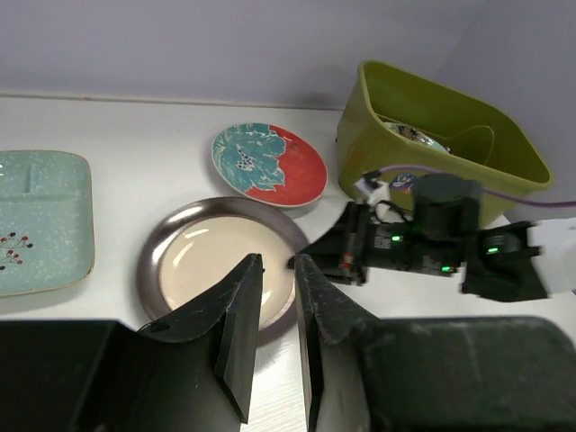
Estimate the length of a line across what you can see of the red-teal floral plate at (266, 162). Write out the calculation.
Actual size ≈ 21.0 cm
Edge pixels: (212, 145), (326, 183)
Apparent size = √((326 - 212)² + (183 - 145)²) = 120 px
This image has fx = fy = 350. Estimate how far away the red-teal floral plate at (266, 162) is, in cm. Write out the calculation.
Depth = focal length · actual size / apparent size = 350 · 21.0 / 120 = 61.2 cm
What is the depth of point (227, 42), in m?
0.65
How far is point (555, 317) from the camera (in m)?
0.65
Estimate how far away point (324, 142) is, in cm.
76.5
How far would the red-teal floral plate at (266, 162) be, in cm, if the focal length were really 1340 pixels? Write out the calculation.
Depth = focal length · actual size / apparent size = 1340 · 21.0 / 120 = 234.5 cm
